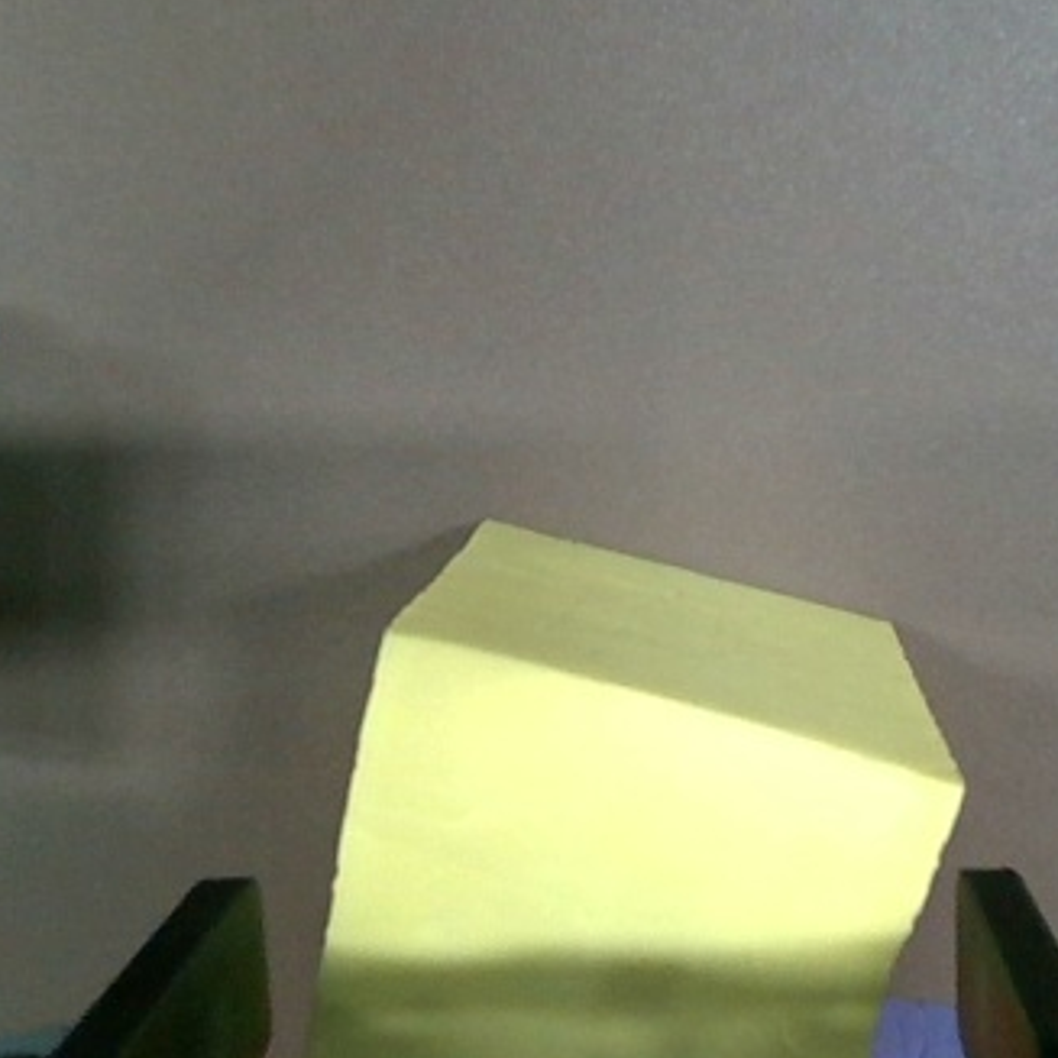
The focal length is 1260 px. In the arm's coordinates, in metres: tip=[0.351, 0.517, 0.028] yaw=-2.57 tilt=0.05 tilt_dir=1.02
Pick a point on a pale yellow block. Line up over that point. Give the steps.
Pale yellow block: at (626, 881)
Spot straight below the gripper: (614, 900)
Gap right in the image ~ 0.005 m
Gap up in the image ~ 0.018 m
Image right, in the arm's axes = (cos(yaw), sin(yaw)) = (cos(-2.57), sin(-2.57)) = (-0.841, -0.541)
Image up, in the arm's axes = (-sin(yaw), cos(yaw)) = (0.541, -0.841)
Move = gap right * image right + gap up * image up = 0.005 * (-0.841, -0.541) + 0.018 * (0.541, -0.841) = (0.006, -0.018) m
New position = tip + move = (0.351, 0.517) + (0.006, -0.018) = (0.357, 0.499) m
Distance to move = sqrt(0.006**2 + (-0.018)**2) = 0.019 m
Lined up before the move (within 0.02 m)? 0.019 < 0.02, so yes
